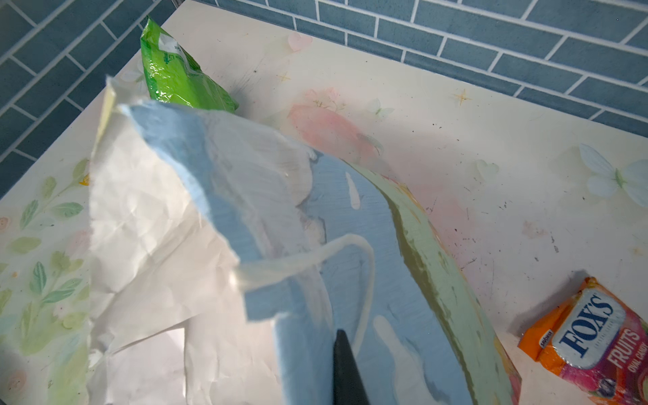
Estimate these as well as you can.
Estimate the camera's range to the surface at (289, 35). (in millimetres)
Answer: Roughly 482 mm
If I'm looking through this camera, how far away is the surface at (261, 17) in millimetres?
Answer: Roughly 519 mm
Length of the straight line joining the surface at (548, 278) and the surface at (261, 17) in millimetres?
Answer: Roughly 703 mm
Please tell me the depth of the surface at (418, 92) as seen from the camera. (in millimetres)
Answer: Roughly 417 mm
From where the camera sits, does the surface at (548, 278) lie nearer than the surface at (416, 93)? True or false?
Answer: True
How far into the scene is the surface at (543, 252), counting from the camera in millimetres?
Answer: Roughly 318 mm
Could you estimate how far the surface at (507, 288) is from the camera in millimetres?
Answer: Roughly 306 mm
